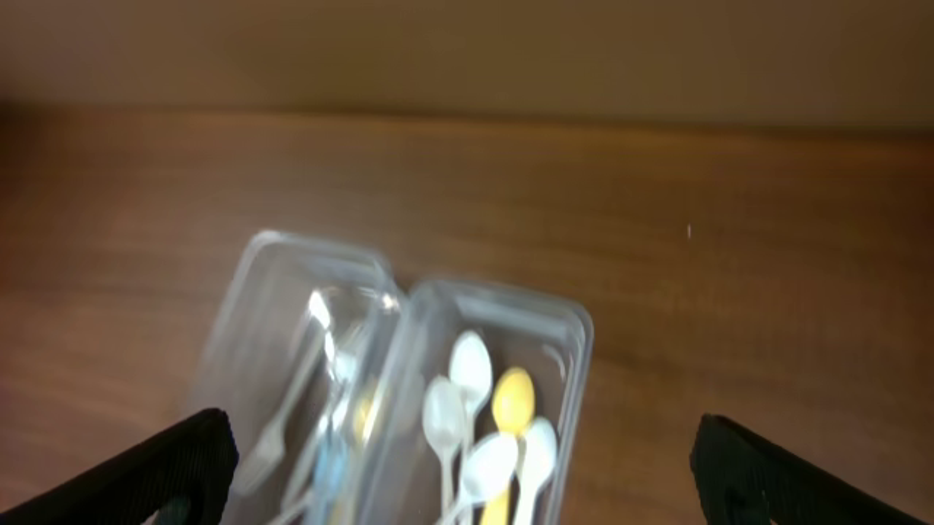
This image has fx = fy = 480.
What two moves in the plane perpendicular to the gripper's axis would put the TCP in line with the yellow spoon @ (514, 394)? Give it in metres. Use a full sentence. The sideways and vertical offset from the gripper's axis to the yellow spoon @ (514, 394) is 0.041 metres to the right and 0.190 metres down.
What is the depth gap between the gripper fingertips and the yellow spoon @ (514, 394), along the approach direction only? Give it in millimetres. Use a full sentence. The forward offset of the yellow spoon @ (514, 394) from the gripper's fingertips along the gripper's pointing direction is 237 millimetres.
